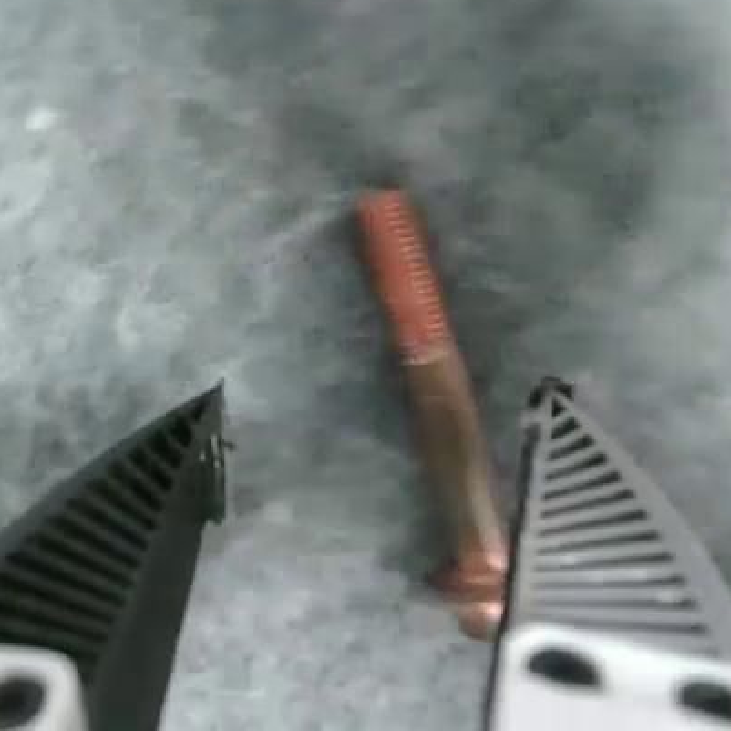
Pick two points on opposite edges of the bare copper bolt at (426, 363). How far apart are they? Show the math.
True size ≈ 7.5 cm
Endpoints: (389, 189), (486, 634)
Size in the image = √((486 − 389)² + (634 − 189)²) = 455 px
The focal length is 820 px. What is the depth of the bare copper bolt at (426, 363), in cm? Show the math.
Depth = focal length × true size ÷ size in the image = 820 × 7.5 ÷ 455 = 13.5 cm
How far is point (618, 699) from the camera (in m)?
0.07
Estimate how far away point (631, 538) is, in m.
0.09
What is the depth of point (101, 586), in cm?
9.1
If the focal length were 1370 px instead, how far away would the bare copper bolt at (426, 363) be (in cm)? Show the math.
Depth = focal length × true size ÷ size in the image = 1370 × 7.5 ÷ 455 = 22.6 cm
